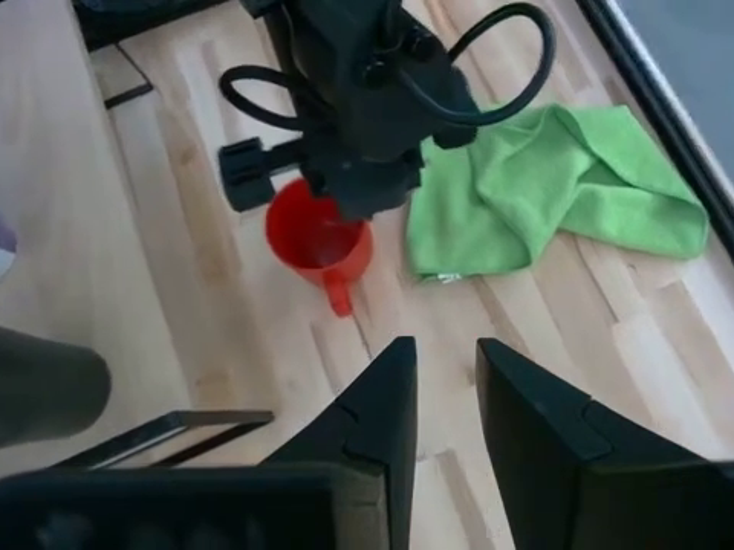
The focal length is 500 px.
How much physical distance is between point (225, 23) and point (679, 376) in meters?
0.623

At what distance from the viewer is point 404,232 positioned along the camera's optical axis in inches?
19.82

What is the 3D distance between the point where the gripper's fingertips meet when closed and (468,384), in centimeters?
36.7

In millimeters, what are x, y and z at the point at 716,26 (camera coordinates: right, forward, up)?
(1139, 1508, 811)

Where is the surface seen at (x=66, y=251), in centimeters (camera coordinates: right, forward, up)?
(-21.8, 38.2, 1.7)

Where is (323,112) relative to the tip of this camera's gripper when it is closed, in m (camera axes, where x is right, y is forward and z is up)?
(-0.046, 0.195, 0.116)

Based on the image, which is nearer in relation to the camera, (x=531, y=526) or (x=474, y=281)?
(x=531, y=526)

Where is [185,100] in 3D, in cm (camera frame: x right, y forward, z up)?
(-20.4, 58.2, 19.9)

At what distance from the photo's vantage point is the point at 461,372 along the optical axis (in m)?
0.461

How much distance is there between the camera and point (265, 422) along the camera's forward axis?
0.467 metres

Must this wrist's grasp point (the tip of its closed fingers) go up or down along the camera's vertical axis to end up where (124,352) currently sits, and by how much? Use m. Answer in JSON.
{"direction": "down", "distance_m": 0.035}

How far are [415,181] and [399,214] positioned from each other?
200 mm

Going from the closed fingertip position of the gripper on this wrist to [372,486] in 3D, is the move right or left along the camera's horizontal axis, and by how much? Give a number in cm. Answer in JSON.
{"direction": "left", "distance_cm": 2.0}

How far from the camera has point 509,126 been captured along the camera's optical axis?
1.613 ft

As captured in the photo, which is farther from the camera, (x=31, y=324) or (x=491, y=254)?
(x=491, y=254)

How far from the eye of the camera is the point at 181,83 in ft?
1.932

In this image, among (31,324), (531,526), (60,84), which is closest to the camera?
(531,526)

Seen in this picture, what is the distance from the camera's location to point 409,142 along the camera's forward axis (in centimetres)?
26.5

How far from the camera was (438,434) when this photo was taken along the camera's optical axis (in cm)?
45.0

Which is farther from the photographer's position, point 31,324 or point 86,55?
point 86,55

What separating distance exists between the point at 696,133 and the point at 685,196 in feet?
0.266

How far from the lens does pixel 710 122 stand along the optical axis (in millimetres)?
1424

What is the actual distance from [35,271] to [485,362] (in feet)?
1.268

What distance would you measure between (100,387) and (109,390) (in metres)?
0.011

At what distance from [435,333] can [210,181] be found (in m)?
0.291

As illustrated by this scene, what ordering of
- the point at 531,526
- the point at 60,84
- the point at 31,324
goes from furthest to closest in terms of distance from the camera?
the point at 60,84
the point at 31,324
the point at 531,526

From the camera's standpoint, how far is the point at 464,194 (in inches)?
19.39
